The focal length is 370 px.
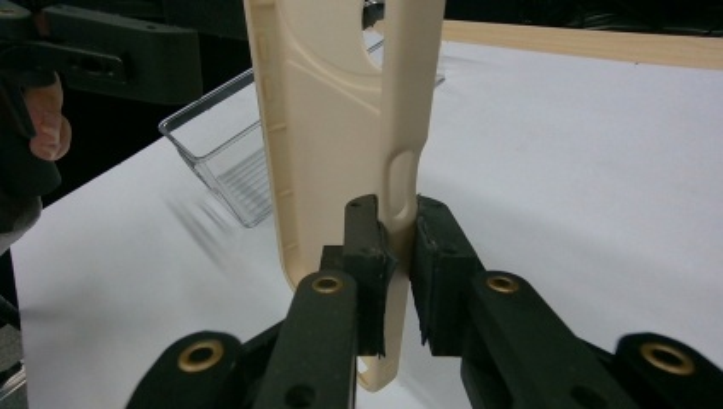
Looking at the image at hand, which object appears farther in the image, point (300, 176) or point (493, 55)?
point (493, 55)

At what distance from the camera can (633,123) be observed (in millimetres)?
265

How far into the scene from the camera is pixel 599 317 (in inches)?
7.06

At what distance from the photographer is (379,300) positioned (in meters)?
0.074

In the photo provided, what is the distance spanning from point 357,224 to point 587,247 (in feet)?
0.590

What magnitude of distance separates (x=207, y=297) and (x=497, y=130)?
0.255 metres

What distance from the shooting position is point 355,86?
8.9 cm

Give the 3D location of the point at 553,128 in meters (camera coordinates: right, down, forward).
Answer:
(0.149, -0.059, 0.284)

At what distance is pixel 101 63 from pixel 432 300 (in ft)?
0.580

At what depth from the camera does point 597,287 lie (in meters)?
0.190

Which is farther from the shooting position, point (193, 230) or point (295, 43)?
point (193, 230)

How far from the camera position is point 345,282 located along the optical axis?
7.1 centimetres

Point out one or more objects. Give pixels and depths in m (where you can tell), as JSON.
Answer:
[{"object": "cream phone case", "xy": [340, 128], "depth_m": 0.100}, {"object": "clear plastic tray", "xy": [225, 161]}]

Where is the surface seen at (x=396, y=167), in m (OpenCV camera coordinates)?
(0.007, -0.007, 0.074)

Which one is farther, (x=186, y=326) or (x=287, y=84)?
(x=186, y=326)

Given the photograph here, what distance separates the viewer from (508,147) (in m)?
0.283

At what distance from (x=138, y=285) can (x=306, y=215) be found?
7.83 inches

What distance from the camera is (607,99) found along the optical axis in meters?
0.290
